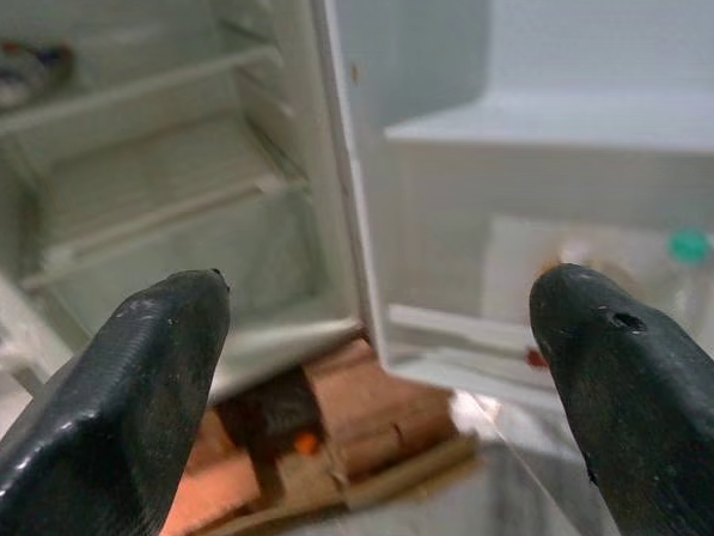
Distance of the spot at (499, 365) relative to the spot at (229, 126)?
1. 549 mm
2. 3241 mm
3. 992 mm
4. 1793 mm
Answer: 1
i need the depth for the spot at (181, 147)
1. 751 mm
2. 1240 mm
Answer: 1
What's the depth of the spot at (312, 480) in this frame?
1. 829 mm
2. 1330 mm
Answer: 1
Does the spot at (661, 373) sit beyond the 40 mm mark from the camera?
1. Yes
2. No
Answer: 1
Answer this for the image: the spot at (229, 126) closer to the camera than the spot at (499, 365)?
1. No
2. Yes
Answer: 1
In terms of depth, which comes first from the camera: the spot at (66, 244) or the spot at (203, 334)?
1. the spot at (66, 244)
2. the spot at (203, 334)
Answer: 2
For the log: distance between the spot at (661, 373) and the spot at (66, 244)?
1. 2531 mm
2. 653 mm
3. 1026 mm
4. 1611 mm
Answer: 2
